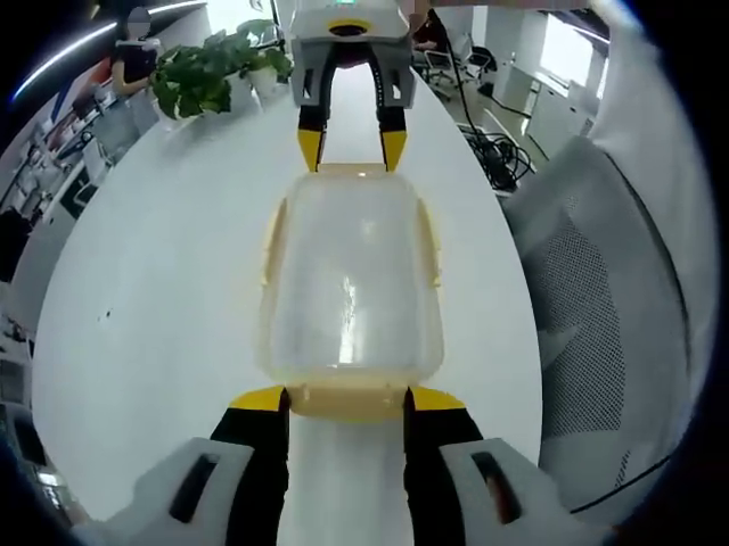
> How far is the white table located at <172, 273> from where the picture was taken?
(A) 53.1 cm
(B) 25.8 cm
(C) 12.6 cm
(B)
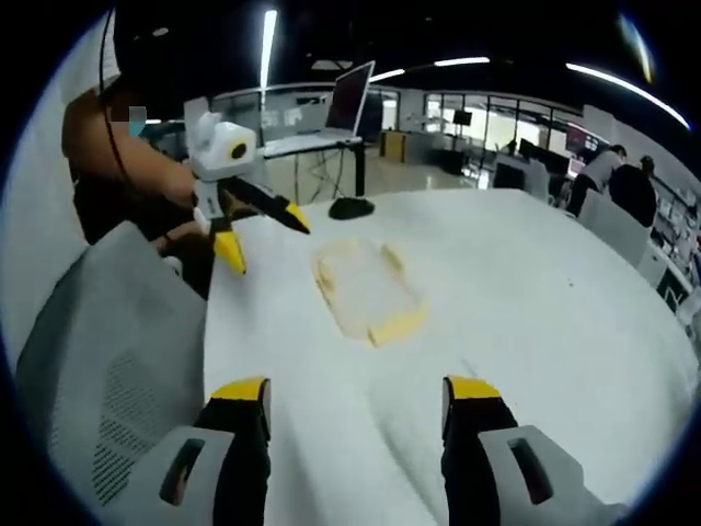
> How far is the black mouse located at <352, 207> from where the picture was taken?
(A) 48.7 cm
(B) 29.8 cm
(A)
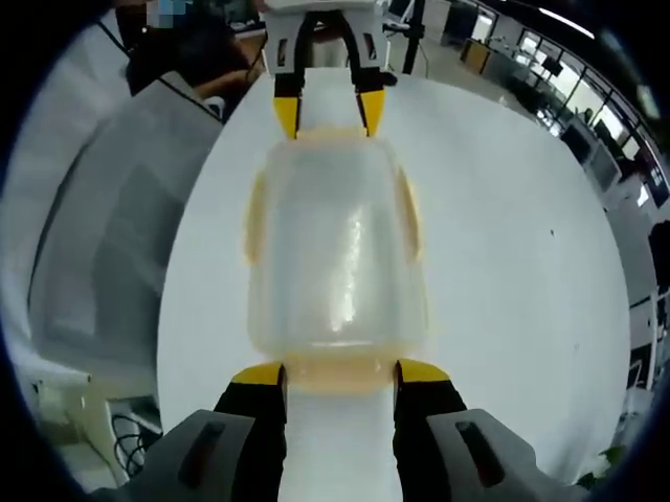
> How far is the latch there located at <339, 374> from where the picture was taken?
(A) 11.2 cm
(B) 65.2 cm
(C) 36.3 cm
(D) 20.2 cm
(A)
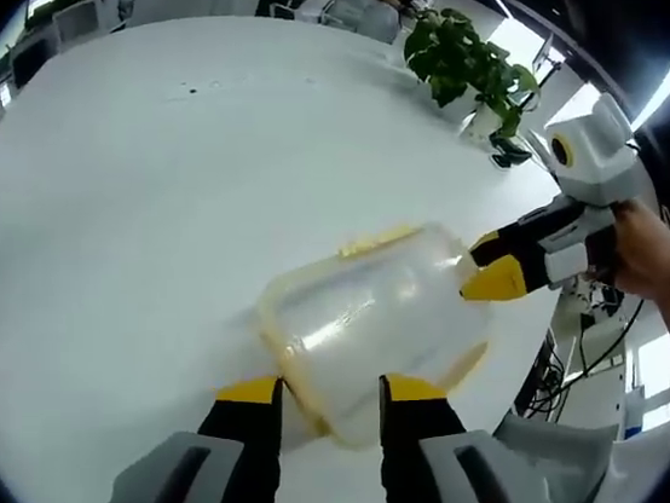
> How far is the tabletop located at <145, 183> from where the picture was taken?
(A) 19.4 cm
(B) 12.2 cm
(A)
